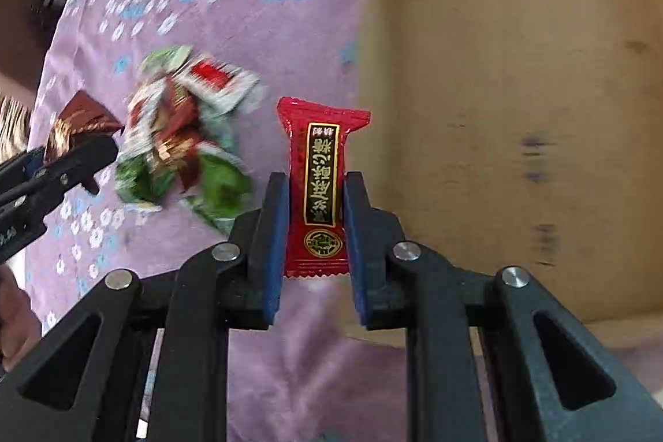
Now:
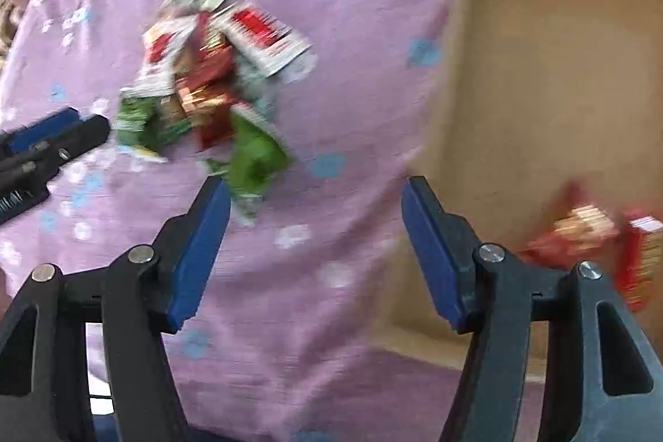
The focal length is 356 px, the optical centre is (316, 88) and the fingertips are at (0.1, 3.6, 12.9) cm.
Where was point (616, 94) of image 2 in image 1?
[563, 29]
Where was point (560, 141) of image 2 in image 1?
[511, 95]
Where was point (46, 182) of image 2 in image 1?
[44, 216]
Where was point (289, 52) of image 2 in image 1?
[241, 89]
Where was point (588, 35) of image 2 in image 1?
out of view
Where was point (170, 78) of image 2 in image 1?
[148, 135]
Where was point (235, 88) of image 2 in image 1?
[203, 131]
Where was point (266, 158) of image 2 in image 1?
[232, 185]
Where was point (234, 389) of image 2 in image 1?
[249, 404]
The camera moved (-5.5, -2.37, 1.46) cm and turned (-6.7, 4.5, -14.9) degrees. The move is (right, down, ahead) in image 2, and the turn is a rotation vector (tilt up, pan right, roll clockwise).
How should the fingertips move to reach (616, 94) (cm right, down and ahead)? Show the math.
Same point in image 1: (563, 29)
Lens distortion: too large to triangulate
Depth ≈ 17.6 cm
Right of the camera ≈ 20.2 cm
Down from the camera ≈ 0.4 cm
From the fingertips = (right, down, depth) − fingertips = (20.2, 0.4, 17.6) − (0.1, 3.6, 12.9) = (20.1, -3.2, 4.7) cm
Would closing now pinch that exact spot? no
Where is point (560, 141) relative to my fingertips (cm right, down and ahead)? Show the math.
Same point in image 1: (511, 95)
Lens distortion: too large to triangulate
Depth ≈ 18.0 cm
Right of the camera ≈ 15.1 cm
Down from the camera ≈ 3.3 cm
From the fingertips = (right, down, depth) − fingertips = (15.1, 3.3, 18.0) − (0.1, 3.6, 12.9) = (15.0, -0.3, 5.1) cm
Would closing now pinch that exact spot? no
